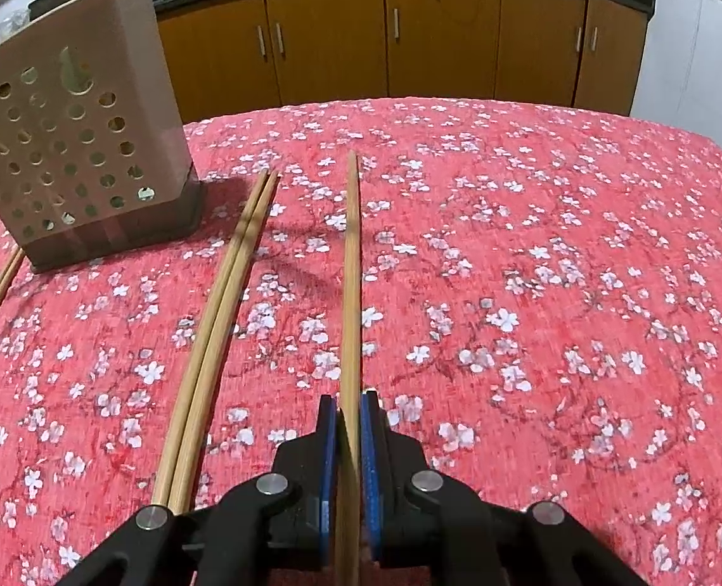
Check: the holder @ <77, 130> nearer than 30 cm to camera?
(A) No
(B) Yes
B
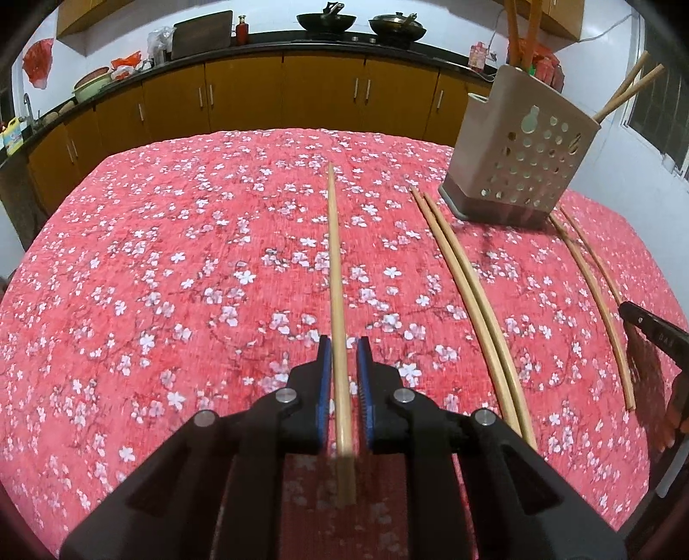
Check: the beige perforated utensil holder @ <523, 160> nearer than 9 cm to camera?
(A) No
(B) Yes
A
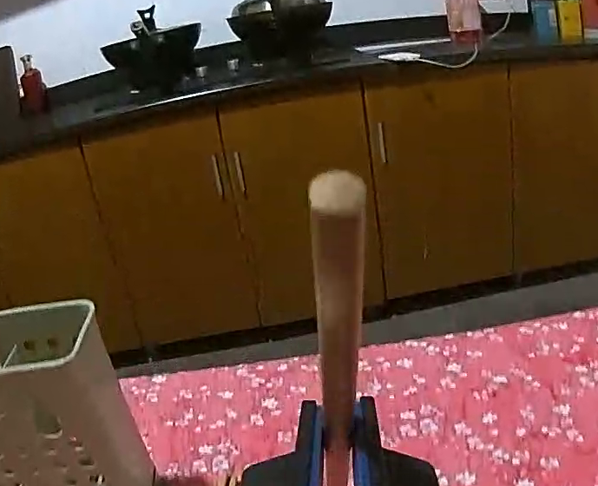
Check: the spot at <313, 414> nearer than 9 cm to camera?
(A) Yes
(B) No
B
